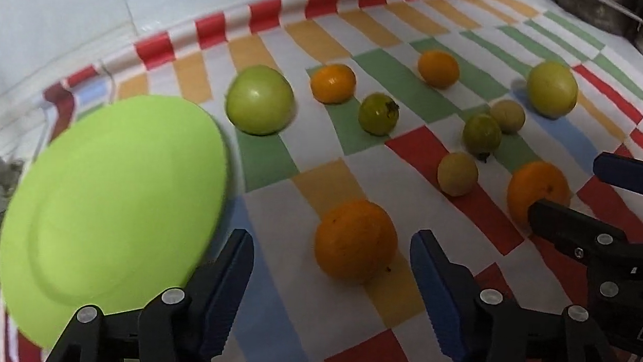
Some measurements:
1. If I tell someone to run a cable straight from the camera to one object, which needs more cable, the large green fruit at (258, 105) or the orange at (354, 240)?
the large green fruit
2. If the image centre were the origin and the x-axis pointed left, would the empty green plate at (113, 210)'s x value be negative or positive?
positive
